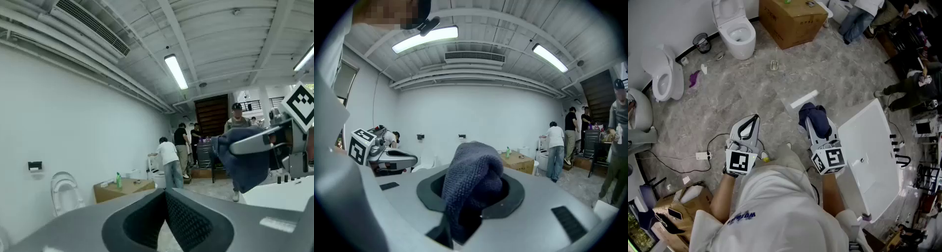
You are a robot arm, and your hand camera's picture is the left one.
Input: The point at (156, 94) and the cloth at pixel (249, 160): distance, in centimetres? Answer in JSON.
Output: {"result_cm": 318.2}
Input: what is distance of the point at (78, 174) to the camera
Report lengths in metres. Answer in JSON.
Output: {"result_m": 1.284}
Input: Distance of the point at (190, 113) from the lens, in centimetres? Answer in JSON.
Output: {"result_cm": 487.0}
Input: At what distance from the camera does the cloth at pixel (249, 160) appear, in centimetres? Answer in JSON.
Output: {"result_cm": 14.2}
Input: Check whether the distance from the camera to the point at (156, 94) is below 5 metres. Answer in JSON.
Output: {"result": true}
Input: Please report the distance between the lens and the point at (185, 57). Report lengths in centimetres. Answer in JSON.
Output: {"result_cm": 173.9}
